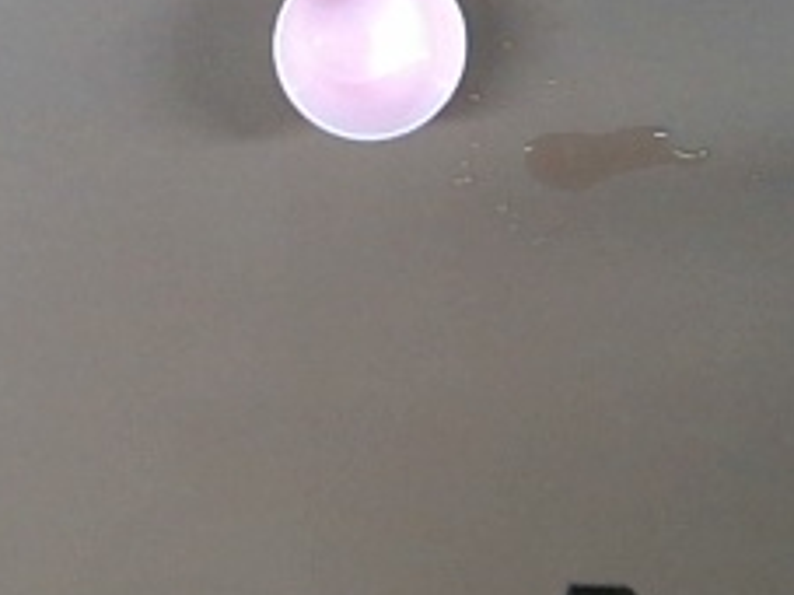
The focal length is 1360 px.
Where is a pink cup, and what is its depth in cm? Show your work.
Position in the image: (369, 36)
Edges: (274, 45), (463, 45)
Apparent span = 463 - 274 = 189 px
Physical span ≈ 8.3 cm
Depth = focal length × physical span / apparent span = 1360 × 8.3 / 189 = 59.7 cm
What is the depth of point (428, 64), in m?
0.605
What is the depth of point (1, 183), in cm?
63.8
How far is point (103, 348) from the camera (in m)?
0.654
